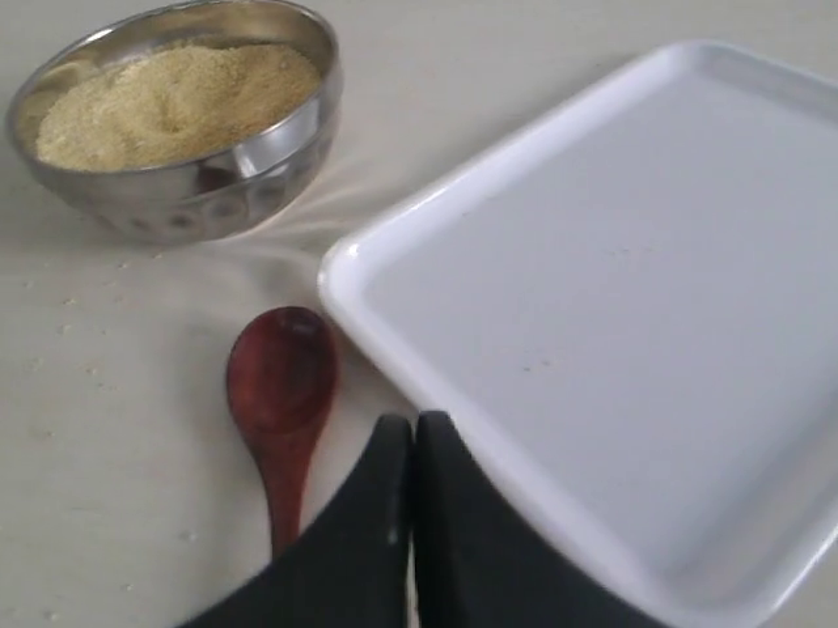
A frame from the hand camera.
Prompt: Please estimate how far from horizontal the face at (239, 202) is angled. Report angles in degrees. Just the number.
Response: 74

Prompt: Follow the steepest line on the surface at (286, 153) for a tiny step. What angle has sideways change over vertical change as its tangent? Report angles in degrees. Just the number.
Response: 7

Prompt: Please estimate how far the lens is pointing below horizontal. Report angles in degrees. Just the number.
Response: 49

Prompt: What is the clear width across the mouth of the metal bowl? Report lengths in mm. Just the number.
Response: 133

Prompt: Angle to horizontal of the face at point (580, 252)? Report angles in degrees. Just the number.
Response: 1

